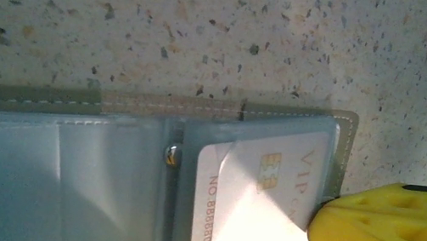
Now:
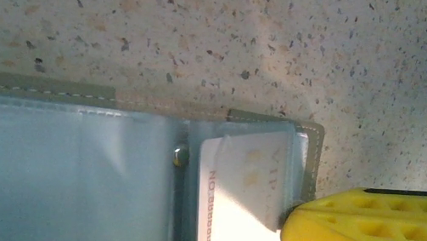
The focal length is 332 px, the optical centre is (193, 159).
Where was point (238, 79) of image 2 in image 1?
[245, 55]
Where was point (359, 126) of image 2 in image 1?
[379, 108]
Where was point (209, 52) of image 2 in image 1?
[212, 22]
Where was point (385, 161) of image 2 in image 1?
[405, 147]
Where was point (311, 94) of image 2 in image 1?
[328, 73]
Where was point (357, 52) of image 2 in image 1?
[383, 23]
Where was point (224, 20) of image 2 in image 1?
out of view
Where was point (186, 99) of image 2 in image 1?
[184, 78]
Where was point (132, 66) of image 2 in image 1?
[118, 39]
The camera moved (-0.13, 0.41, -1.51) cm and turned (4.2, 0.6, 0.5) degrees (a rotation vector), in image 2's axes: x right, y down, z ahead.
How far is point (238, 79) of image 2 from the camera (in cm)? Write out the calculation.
Match in image 1: (245, 55)
Lens distortion: small
Without the rotation = (245, 55) rotated by (-4.2, -0.6, -0.5) degrees = (240, 81)
Parallax in x = 240 - 238 = 2 px, too small to triangulate
Estimated depth: about 11.9 cm
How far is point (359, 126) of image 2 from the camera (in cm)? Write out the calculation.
Match in image 1: (379, 108)
Lens distortion: small
Without the rotation = (379, 108) rotated by (-4.2, -0.6, -0.5) degrees = (373, 131)
Parallax in x = 373 - 359 = 14 px
Pixels from centre = 373 - 193 = 180 px
Depth = (focal length * move right - pixels from centre * move ahead) / parallax = (332 * (-0.13) - 180 * (-1.51)) / 14 = (-43.16 - (-271.8)) / 14 = 228.64 / 14 = 16.3 cm
